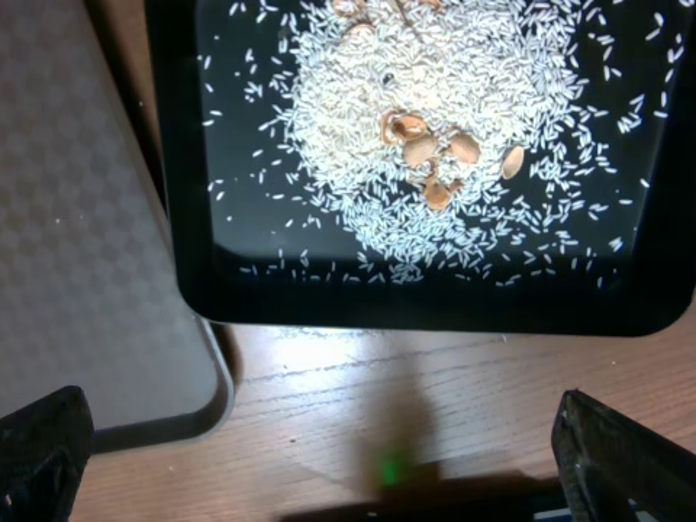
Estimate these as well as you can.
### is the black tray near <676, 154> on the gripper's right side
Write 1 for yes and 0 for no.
1

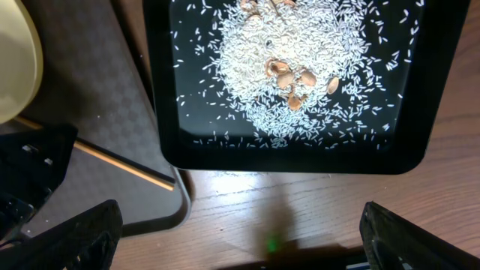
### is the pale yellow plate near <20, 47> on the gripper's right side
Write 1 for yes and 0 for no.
0

